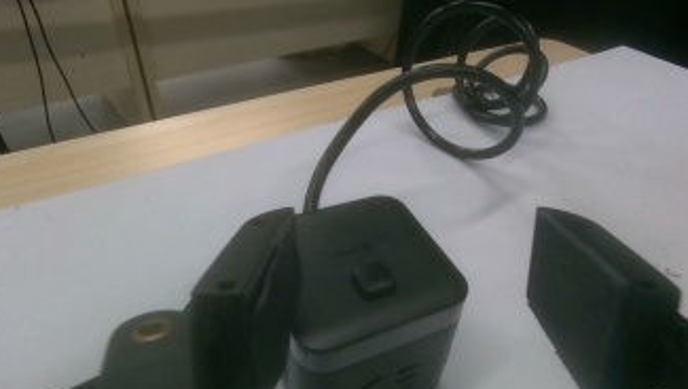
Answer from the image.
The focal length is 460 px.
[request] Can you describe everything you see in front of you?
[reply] A black cube-shaped power strip with a button on top sits on a white surface between my two dark gripper fingers. Its thick black cord arcs up behind it and lies in loose coils farther back. Beyond the light wooden edge of the table, there are pale panels and a couple of thin dark cables in the background.
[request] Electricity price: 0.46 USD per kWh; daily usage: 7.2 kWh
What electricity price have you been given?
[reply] 0.46 USD per kWh
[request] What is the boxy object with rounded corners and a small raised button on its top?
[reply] A cube-shaped power strip
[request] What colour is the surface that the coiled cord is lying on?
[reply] White
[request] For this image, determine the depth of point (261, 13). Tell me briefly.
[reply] Roughly 1.46 m.
